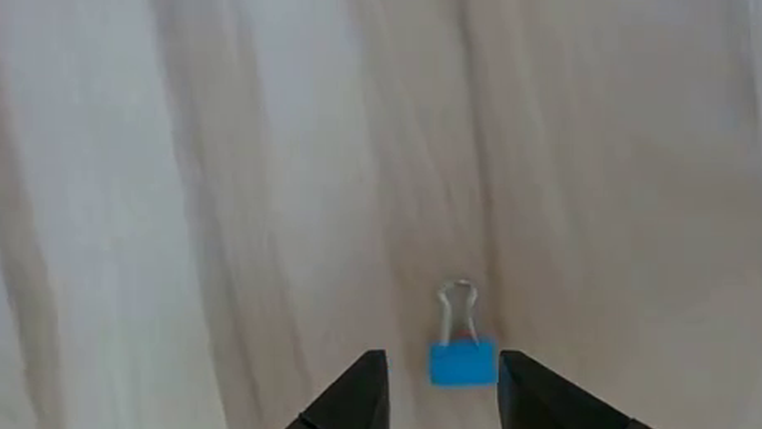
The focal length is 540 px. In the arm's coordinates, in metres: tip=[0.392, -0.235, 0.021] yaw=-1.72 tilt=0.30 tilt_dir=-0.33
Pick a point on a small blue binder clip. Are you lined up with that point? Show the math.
Small blue binder clip: at (462, 365)
Going straight down, the gripper lands at: (436, 352)
Gap right in the image ≈ 0.007 m
Gap up in the image ≈ -0.003 m
Image right, in the arm's axes = (cos(yaw), sin(yaw)) = (cos(-1.72), sin(-1.72)) = (-0.149, -0.989)
Image up, in the arm's axes = (-sin(yaw), cos(yaw)) = (0.989, -0.149)
Move = gap right * image right + gap up * image up = 0.007 * (-0.149, -0.989) + (-0.003) * (0.989, -0.149) = (-0.004, -0.006) m
Goal = tip + move = (0.392, -0.235) + (-0.004, -0.006) = (0.388, -0.241) m
Length of the move = sqrt((-0.004)^2 + (-0.006)^2) = 0.007 m
Lined up (within 0.02 m)? 0.007 < 0.02, so yes
